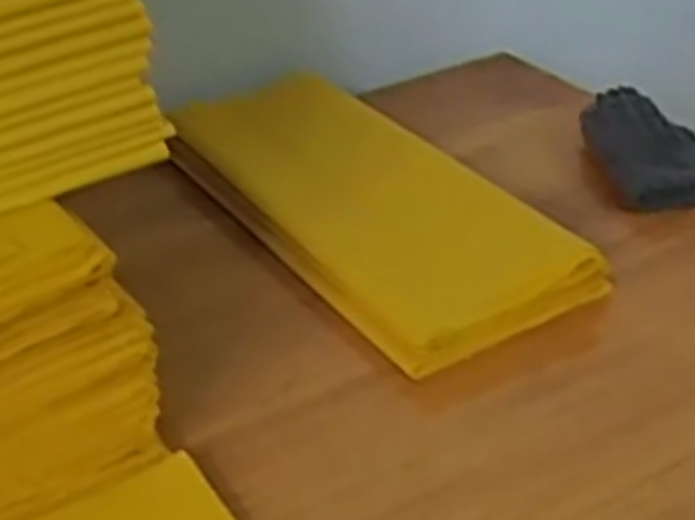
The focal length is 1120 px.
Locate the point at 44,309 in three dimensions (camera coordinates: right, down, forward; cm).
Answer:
(-11.7, 2.0, 44.0)

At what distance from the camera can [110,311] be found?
1.511 ft

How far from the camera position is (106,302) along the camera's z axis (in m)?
0.458

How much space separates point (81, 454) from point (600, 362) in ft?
0.803

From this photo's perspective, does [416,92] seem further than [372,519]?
Yes

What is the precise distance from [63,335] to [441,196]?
0.821 ft

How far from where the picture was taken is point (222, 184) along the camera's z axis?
0.697 m

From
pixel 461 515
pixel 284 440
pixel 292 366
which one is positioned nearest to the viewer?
pixel 461 515

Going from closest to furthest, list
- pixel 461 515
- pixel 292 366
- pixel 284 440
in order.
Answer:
pixel 461 515 < pixel 284 440 < pixel 292 366

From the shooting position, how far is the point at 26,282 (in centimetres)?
43.2

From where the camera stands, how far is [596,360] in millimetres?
536

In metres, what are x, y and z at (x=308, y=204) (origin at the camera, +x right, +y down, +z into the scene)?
(-0.022, -0.032, 0.658)

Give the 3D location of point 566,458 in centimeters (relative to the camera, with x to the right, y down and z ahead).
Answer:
(9.6, 8.7, 47.9)

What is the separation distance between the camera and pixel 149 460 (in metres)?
0.497

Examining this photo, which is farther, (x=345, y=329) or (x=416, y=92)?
(x=416, y=92)

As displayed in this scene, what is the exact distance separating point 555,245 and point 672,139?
151mm

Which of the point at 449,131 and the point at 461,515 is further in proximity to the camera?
the point at 449,131

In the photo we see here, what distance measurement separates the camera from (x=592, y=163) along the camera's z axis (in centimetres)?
69.8

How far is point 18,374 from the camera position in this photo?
0.452 meters

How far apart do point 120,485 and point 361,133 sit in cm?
30.8

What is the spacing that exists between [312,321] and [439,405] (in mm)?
106

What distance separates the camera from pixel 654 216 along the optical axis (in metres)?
0.641

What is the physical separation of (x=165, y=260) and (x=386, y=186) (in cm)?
13.8
